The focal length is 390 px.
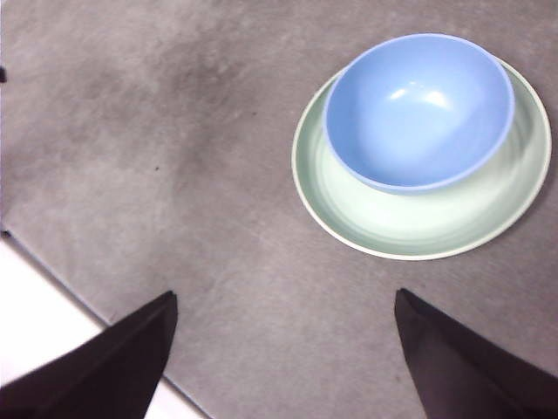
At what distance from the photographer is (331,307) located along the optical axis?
322 millimetres

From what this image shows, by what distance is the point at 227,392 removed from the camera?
0.32 meters

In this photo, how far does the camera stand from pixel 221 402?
323mm

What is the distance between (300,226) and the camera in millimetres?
355

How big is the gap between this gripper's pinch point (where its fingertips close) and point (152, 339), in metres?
0.04

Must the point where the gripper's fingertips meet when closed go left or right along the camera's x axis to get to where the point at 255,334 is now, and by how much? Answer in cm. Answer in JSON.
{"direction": "left", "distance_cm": 2.7}

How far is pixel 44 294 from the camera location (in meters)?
0.41

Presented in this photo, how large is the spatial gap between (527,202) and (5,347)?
499 millimetres

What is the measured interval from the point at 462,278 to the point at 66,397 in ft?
0.94

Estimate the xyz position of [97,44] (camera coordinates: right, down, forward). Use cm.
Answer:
(-25.4, -22.0, 53.3)

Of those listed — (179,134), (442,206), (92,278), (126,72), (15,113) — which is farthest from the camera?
(15,113)

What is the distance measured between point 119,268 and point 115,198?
0.263ft

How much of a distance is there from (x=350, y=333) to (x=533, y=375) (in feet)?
0.81

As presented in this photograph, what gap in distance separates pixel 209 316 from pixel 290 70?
0.26 metres

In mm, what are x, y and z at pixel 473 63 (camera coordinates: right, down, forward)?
(148, -114, 311)

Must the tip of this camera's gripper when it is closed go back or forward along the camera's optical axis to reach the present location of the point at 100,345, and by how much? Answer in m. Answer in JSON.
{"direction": "back", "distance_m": 0.035}

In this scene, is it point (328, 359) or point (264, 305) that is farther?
point (264, 305)

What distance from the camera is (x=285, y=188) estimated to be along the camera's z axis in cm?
37.3

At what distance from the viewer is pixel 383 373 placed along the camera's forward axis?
294mm

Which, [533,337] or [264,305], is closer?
[533,337]

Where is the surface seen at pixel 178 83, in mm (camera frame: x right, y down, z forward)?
(-126, -146, 461)

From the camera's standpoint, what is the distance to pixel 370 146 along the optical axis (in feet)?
1.17

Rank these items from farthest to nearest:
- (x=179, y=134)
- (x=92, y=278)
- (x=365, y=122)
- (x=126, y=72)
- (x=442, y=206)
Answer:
(x=126, y=72)
(x=179, y=134)
(x=92, y=278)
(x=365, y=122)
(x=442, y=206)

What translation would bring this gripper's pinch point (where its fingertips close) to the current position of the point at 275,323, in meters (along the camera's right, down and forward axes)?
(-0.010, 0.067, 0.208)

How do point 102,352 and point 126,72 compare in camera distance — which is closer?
point 102,352

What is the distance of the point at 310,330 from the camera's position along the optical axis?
0.32 m

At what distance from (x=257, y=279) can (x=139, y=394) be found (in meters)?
0.25
